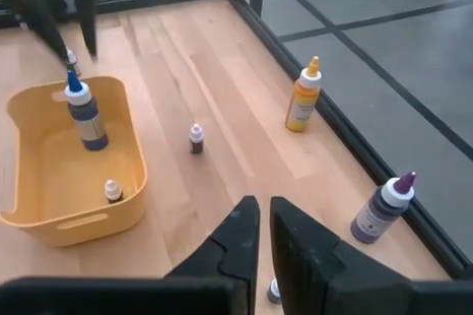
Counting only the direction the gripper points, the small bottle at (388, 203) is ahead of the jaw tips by 20.1cm.
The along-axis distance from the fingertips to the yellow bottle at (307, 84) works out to 35.1cm.
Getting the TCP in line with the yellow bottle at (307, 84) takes 9.4cm right and 0.0cm up.
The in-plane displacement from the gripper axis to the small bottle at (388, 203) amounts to 15.1cm right and 9.8cm down.
